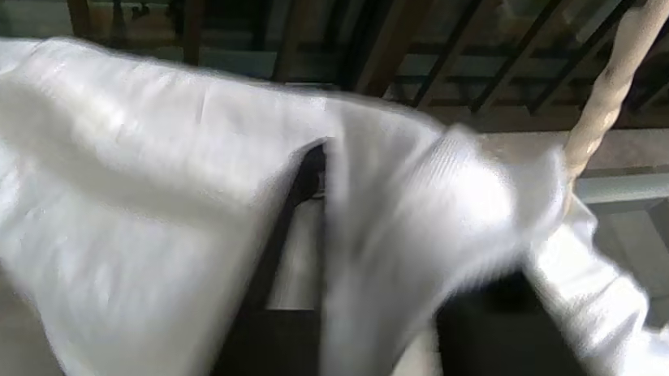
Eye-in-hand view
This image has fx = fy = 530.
point [641, 196] depth (from camera)	140.2 cm
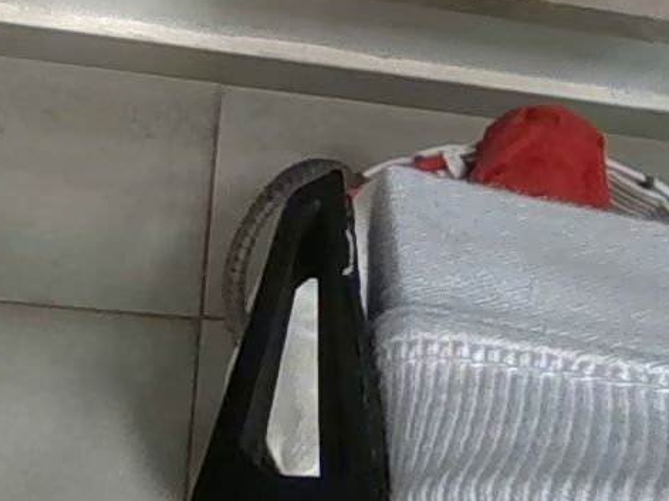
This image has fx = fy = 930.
the red cloth at [541, 152] depth (from camera)	57.9 cm
